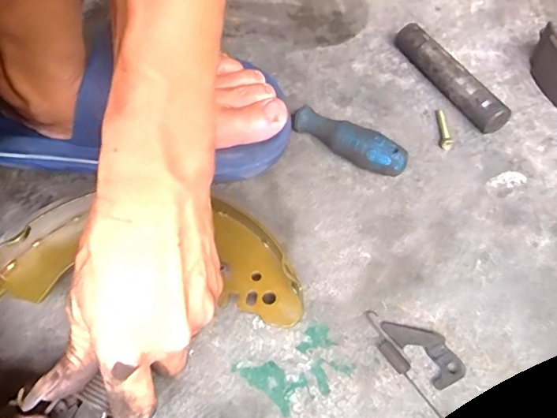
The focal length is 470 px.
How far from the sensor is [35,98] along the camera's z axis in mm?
320

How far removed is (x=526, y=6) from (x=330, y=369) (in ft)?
1.324

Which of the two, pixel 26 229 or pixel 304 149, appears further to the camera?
pixel 304 149

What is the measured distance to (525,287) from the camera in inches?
12.23

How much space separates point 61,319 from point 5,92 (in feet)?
0.527

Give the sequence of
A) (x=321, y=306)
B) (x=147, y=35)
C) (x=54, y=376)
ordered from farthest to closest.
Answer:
(x=321, y=306)
(x=54, y=376)
(x=147, y=35)

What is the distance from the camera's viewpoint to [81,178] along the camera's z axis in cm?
38.4

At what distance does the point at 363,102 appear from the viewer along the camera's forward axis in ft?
1.345

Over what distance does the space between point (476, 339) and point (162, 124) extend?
230 mm

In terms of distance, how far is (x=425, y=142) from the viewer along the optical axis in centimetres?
37.9

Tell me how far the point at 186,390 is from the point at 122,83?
189 millimetres

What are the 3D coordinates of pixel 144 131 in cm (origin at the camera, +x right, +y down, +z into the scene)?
(-6.5, -3.8, 22.8)

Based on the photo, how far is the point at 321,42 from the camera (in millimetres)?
453

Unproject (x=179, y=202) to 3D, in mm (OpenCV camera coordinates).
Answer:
(-51, -3, 241)

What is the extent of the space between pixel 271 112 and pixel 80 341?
20.9cm

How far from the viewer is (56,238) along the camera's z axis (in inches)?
13.44

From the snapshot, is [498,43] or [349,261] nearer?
[349,261]

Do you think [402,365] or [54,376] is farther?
[402,365]

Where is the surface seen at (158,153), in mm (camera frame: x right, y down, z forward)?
(-59, -28, 232)

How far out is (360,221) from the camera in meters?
0.346

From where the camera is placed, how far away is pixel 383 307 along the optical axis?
311 mm

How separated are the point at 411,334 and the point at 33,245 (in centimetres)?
26.7

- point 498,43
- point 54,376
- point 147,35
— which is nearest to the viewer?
point 147,35
